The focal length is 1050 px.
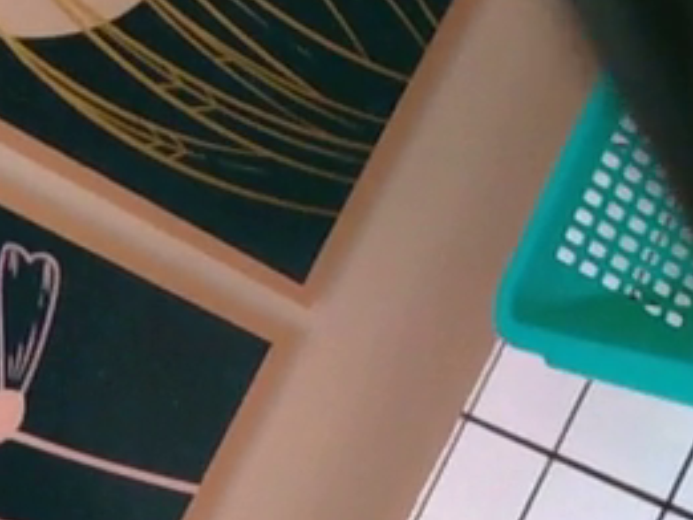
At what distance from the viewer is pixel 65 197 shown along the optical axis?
64.7 cm

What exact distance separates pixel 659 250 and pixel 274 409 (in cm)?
29.6

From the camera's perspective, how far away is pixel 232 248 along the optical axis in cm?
68.6

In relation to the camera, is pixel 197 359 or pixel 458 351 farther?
pixel 458 351

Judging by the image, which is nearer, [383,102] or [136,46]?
[136,46]

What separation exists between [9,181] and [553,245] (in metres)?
0.320

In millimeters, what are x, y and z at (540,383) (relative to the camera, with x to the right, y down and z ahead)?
(117, 74, 622)

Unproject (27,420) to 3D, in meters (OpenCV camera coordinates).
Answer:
(-0.189, 0.098, 0.648)

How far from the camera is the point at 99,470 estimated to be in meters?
0.665

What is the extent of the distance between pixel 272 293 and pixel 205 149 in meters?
0.099

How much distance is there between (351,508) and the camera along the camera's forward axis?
0.726 meters

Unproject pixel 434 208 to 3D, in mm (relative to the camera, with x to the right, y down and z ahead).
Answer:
(62, -35, 735)

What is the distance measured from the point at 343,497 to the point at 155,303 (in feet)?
0.610

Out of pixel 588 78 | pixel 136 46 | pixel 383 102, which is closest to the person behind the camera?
pixel 136 46

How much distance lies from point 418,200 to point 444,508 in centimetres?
21.4

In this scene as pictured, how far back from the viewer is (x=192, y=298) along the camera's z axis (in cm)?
67.9

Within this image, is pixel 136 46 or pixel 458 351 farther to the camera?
pixel 458 351

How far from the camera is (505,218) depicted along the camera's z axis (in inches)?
29.71

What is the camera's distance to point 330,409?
71.7 centimetres

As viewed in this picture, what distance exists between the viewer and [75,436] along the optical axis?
658mm

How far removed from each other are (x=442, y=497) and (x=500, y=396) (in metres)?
0.074

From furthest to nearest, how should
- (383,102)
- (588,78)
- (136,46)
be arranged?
1. (588,78)
2. (383,102)
3. (136,46)

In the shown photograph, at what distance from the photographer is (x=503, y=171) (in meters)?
0.751
